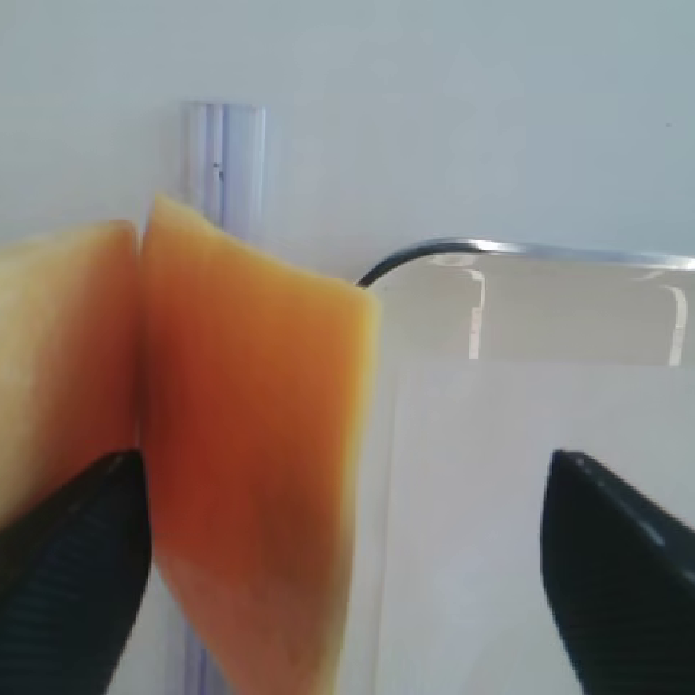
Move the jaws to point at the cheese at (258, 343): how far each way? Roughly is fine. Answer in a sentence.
Along its own axes, the gripper should go toward the cheese at (258, 343) by 14 millimetres left and 25 millimetres up.

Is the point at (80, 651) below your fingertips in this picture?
Yes.

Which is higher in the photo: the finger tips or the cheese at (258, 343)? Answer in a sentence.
In the photo, the cheese at (258, 343) appears higher than the finger tips.

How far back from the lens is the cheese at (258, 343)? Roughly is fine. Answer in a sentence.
Measured from the camera, the cheese at (258, 343) is 114 millimetres away.

